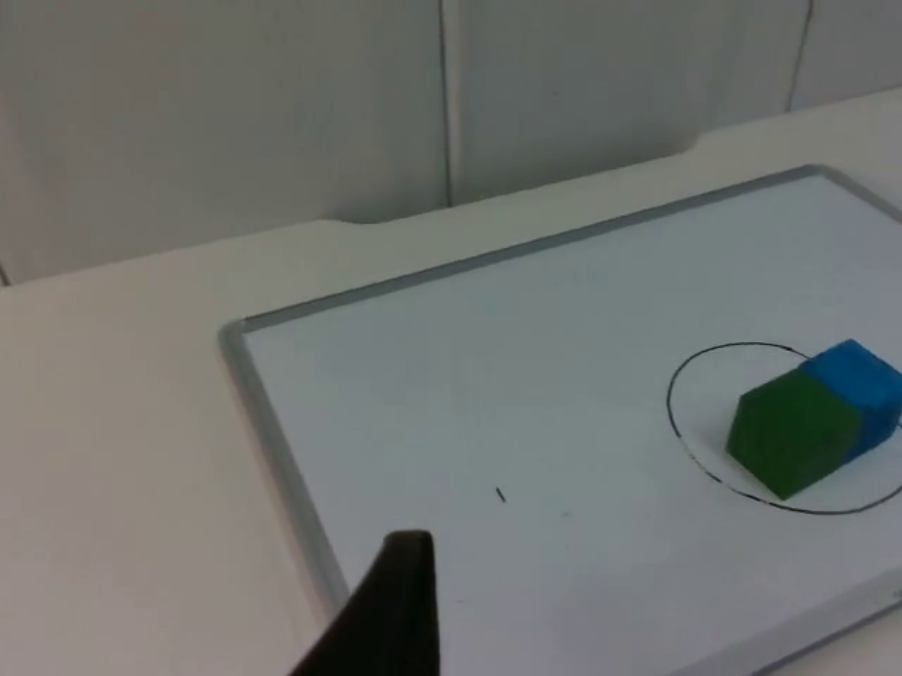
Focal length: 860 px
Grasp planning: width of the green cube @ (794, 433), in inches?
About 2.8 inches, judging by the image.

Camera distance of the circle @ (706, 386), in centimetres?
58.5 centimetres from the camera.

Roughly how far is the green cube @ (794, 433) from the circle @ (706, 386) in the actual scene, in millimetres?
I'd say 105 millimetres.

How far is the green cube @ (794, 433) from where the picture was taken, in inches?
Somewhere near 19.1 inches.

